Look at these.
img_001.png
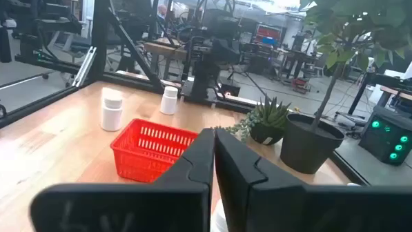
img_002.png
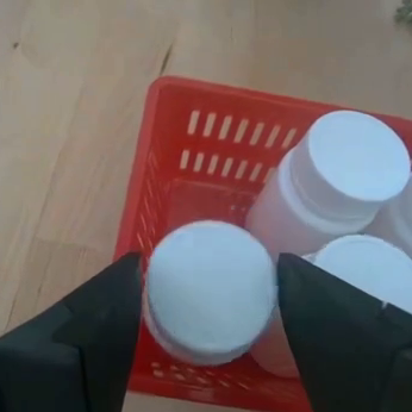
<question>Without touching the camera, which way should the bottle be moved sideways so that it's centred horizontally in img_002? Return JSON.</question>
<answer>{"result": "left"}</answer>
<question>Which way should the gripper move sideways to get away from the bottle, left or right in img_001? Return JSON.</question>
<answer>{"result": "right"}</answer>
